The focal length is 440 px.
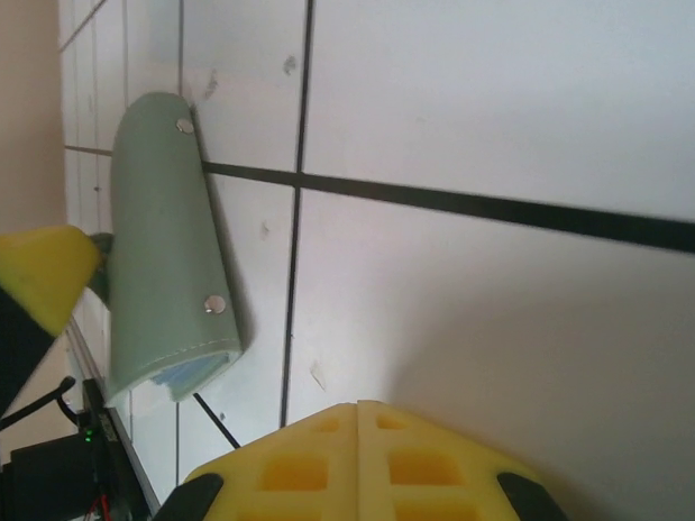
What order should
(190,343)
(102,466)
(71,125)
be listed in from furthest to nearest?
(71,125)
(102,466)
(190,343)

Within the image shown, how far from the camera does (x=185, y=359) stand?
0.137 metres

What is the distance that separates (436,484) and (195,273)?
107 mm

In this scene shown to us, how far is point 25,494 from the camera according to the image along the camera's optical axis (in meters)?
0.312

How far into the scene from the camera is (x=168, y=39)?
0.647 ft

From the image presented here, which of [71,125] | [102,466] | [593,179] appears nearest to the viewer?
[593,179]

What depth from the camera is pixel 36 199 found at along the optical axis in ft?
1.747

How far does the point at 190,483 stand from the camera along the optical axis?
6.2 cm

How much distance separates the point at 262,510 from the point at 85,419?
1.448 ft

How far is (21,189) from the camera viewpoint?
524mm

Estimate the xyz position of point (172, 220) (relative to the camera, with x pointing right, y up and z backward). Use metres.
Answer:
(-0.061, 0.014, -0.155)

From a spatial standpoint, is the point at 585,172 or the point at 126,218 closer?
the point at 585,172

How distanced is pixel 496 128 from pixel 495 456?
51 millimetres

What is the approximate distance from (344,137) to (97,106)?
0.314 meters

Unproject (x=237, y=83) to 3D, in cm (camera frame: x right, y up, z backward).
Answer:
(-3.6, 5.8, -14.6)

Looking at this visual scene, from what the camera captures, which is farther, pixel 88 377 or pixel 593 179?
pixel 88 377

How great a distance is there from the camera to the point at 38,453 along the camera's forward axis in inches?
13.07

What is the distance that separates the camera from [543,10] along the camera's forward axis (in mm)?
65

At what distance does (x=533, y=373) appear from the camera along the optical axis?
0.069 m

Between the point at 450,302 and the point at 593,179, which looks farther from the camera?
the point at 450,302

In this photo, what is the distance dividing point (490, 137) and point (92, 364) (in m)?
0.479

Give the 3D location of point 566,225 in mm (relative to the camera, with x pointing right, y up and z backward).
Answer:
(32, 5, -64)

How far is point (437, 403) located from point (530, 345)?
24 millimetres
